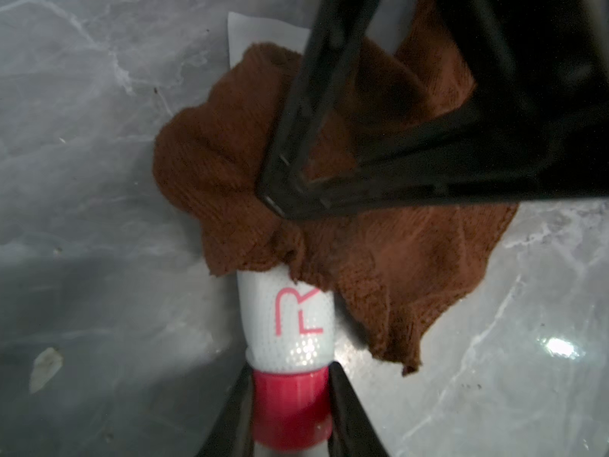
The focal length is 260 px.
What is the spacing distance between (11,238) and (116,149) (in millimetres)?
47

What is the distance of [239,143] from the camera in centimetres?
7.0

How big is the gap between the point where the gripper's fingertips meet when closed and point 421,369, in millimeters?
56

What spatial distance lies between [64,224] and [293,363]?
3.84 inches

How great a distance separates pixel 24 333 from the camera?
86 mm

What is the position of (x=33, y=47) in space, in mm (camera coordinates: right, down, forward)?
(-114, -71, 104)

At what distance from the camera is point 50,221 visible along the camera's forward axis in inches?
3.69

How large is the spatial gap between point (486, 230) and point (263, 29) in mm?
140

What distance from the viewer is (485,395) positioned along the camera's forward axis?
0.115 metres

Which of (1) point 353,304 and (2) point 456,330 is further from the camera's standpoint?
(2) point 456,330

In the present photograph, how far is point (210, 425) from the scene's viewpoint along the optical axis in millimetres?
92

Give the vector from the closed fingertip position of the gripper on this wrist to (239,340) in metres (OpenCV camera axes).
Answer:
(-0.023, -0.010, 0.004)

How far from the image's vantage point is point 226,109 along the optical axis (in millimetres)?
69

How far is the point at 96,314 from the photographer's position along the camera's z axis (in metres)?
0.091

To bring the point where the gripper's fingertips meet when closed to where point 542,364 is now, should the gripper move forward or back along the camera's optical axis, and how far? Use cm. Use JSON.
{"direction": "forward", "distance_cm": 2.9}

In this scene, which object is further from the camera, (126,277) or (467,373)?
(467,373)

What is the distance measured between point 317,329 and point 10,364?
0.343 ft

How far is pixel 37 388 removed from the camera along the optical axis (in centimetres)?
8.4

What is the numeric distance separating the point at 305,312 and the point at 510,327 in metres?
0.109

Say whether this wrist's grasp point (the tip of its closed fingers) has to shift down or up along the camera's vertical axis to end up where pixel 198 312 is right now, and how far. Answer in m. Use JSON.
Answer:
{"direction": "up", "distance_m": 0.020}

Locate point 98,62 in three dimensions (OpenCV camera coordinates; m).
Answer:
(-0.090, -0.067, 0.109)

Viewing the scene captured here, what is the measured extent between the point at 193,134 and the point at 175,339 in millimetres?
70

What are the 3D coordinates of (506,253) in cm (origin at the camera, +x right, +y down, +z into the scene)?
(10.2, 1.2, 13.2)

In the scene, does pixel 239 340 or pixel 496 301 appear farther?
pixel 496 301

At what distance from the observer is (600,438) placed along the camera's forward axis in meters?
0.123
